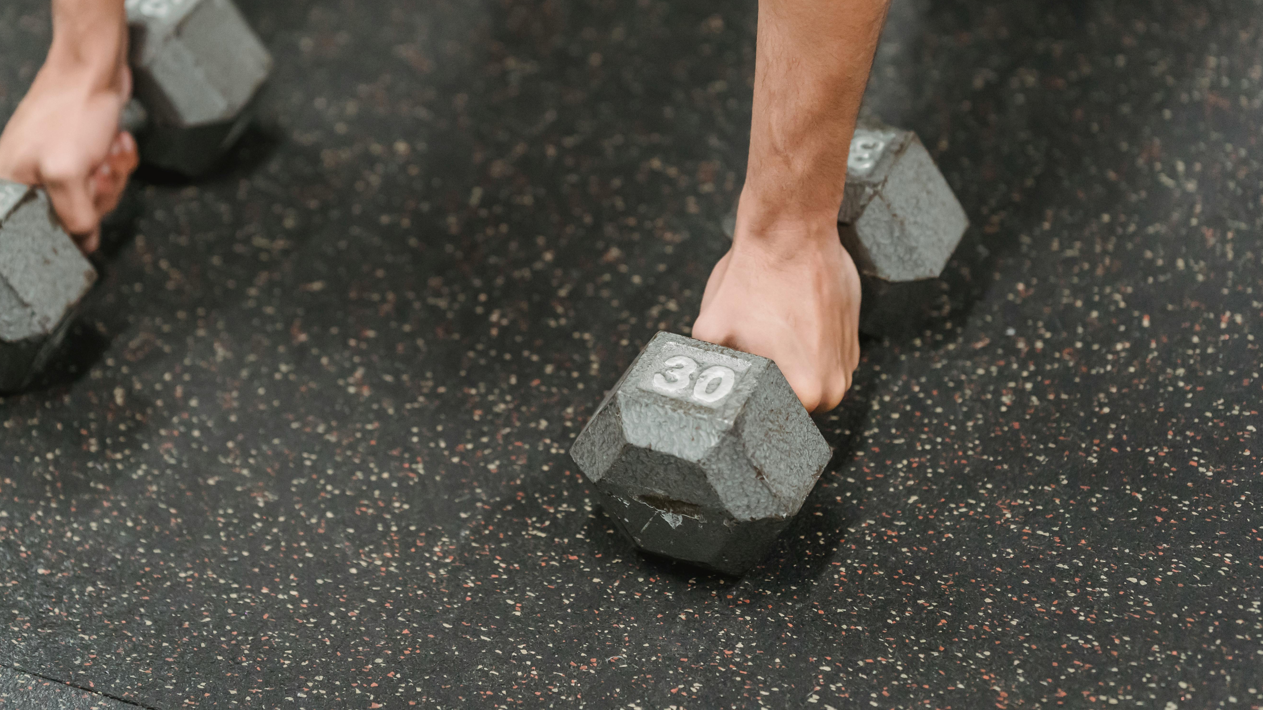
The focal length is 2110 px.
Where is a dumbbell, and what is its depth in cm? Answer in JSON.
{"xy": [733, 406], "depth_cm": 108.8}
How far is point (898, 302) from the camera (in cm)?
125.5
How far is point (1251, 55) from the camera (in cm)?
142.8
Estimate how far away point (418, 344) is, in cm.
130.1
